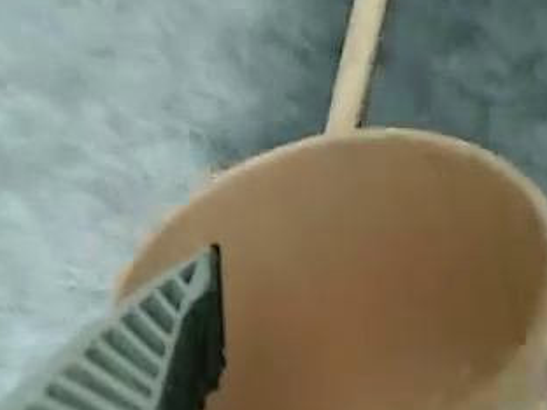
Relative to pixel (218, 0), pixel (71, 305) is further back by 4 cm.
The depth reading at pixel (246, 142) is 20 cm.
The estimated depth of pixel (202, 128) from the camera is 19 cm.
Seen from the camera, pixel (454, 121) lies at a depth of 18 cm.
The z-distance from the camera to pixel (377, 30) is 17 cm.
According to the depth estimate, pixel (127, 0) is 18 cm from the camera.
